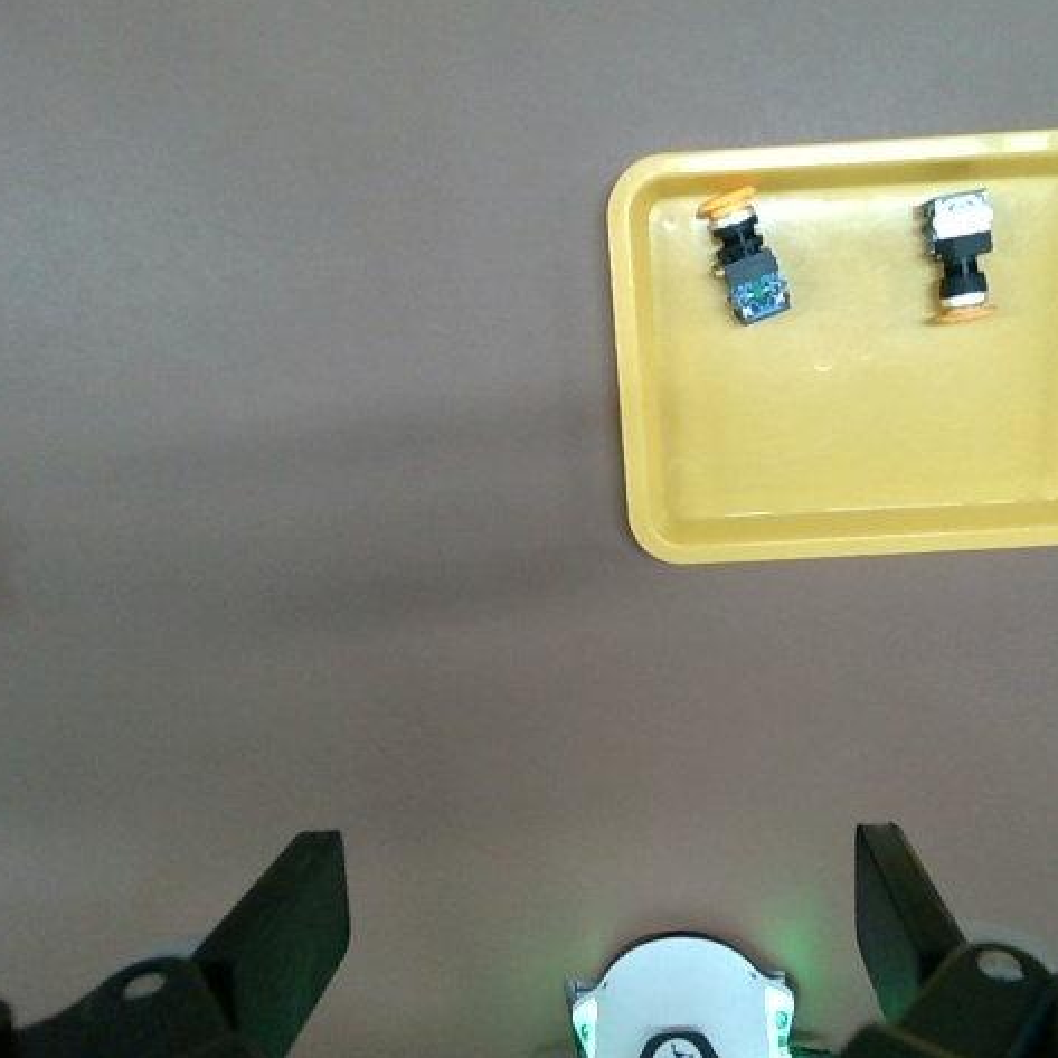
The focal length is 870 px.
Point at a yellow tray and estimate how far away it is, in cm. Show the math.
Position in the image: (835, 428)
Edges: (875, 141), (899, 550)
Size in pixels = √((899 − 875)² + (550 − 141)²) = 410 px
Real size ≈ 26.3 cm
Distance from the camera = focal length × real size ÷ size in pixels = 870 × 26.3 ÷ 410 = 55.8 cm
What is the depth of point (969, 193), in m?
0.53
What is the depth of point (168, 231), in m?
0.56
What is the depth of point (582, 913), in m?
0.72
